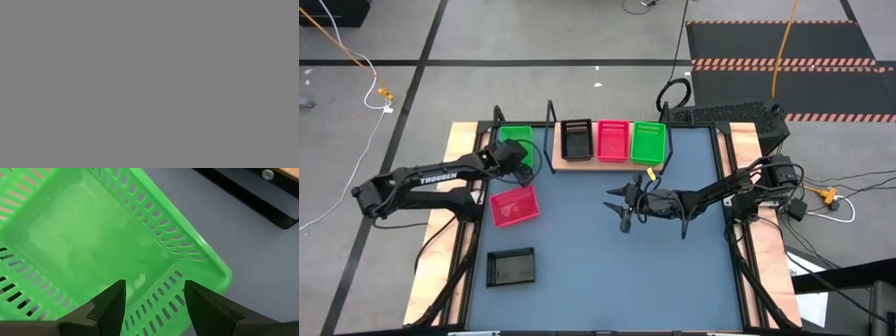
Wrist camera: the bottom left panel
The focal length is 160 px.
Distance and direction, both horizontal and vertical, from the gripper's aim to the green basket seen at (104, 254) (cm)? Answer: Left 4.8 centimeters / up 0.4 centimeters.
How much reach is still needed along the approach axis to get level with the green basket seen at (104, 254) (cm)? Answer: 6.5 centimeters.
